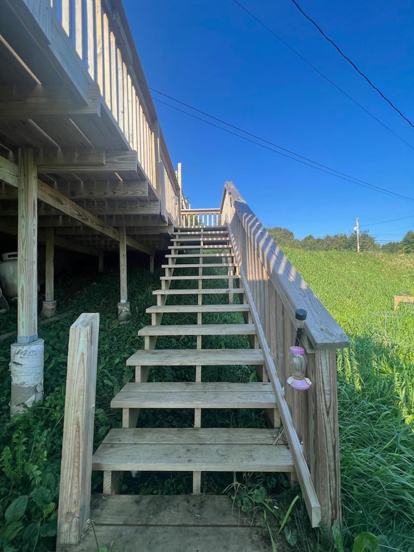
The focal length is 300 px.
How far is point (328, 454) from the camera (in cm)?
100.2
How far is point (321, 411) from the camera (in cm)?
101.4
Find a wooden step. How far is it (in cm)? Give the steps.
Position in the image: (187, 451)
Edge pixels: (96, 451), (290, 455)
Span in the image = √((290 - 96)² + (455 - 451)²) = 194 px
Physical span ≈ 81.3 cm
Depth = focal length · physical span / span in the image = 300 · 81.3 / 194 = 125.7 cm
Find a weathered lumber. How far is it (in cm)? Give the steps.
Position in the image: (79, 429)
Edge pixels: (69, 543), (87, 314)
Span in the image = √((87 - 69)² + (543 - 314)²) = 230 px
Physical span ≈ 81.6 cm
Depth = focal length · physical span / span in the image = 300 · 81.6 / 230 = 106.4 cm
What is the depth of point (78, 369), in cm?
106.4
